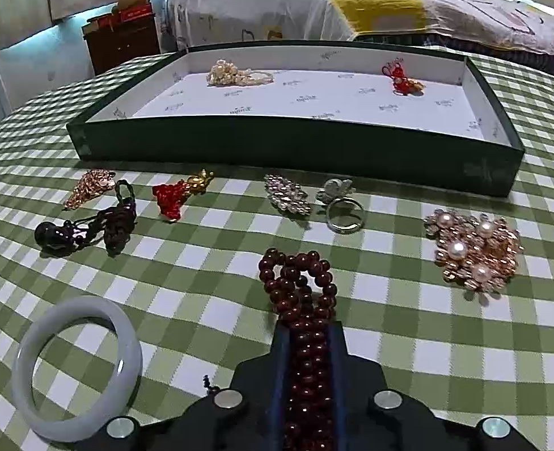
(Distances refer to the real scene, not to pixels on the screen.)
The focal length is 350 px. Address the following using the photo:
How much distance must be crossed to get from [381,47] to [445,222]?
0.828ft

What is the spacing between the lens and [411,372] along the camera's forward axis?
114 mm

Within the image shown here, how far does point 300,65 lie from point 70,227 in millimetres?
293

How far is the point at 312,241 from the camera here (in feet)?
0.557

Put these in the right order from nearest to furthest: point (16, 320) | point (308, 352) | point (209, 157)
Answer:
1. point (308, 352)
2. point (16, 320)
3. point (209, 157)

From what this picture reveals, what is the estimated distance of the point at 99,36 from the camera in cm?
171.2

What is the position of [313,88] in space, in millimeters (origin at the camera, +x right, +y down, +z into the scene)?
(33, -132, 319)

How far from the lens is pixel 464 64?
303mm

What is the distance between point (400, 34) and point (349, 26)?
5.43 inches

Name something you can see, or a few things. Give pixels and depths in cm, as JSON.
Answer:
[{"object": "tray", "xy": [293, 153], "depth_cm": 20.8}]

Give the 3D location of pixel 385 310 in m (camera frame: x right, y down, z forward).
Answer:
(0.044, 0.035, 0.136)

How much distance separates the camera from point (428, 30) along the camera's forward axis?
0.607m

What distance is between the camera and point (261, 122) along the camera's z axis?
0.198 m

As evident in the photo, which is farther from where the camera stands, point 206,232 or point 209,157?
point 209,157

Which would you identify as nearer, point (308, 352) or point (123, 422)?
point (123, 422)

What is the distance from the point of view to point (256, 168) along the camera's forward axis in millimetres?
223

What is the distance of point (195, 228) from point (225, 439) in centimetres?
13.3

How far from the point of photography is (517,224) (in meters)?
0.164
